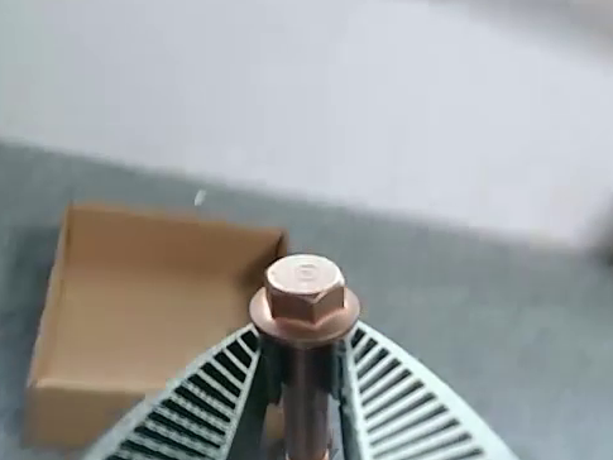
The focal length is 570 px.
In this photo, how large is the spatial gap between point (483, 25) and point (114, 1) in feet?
0.99

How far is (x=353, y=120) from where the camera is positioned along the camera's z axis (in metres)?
0.53

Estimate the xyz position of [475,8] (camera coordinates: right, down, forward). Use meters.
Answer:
(0.142, -0.185, 0.485)

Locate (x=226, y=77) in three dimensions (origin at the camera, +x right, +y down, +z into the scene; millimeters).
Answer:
(-66, -127, 480)

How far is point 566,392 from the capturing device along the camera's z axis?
0.47 metres

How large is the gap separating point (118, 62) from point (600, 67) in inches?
17.09

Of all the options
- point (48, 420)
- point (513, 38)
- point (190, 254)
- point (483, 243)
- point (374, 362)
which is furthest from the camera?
point (483, 243)

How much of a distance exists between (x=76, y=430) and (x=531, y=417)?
330mm

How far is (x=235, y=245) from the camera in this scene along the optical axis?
41.5 cm

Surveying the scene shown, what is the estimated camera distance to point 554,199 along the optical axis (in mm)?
629

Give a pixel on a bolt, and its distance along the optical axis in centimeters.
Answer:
[305, 291], 10.7 centimeters

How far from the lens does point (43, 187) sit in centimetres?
45.7

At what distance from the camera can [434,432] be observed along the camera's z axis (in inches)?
3.47

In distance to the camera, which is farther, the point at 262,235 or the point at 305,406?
the point at 262,235

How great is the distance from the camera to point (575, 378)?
0.49 m

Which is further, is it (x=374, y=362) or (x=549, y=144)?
(x=549, y=144)

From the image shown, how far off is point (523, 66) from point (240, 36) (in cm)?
25.8

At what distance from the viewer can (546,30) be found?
1.669ft
